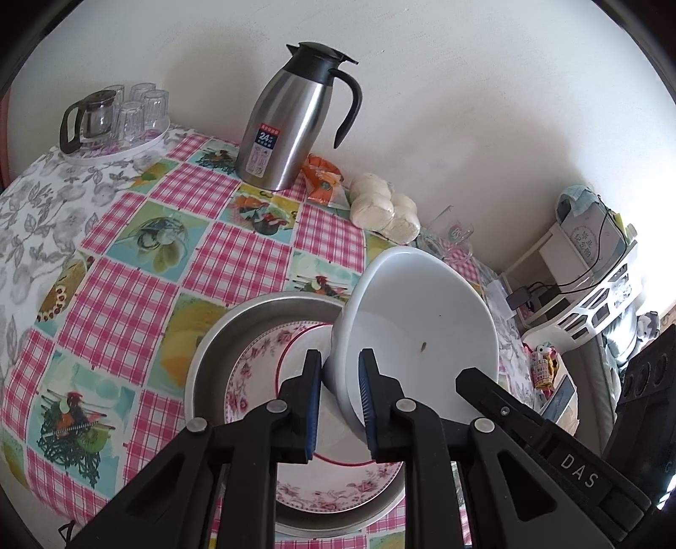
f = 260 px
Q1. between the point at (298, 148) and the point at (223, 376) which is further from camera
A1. The point at (298, 148)

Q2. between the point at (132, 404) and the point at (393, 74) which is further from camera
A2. The point at (393, 74)

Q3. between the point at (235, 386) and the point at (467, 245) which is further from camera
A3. The point at (467, 245)

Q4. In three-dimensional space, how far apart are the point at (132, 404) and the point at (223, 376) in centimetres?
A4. 10.9 centimeters

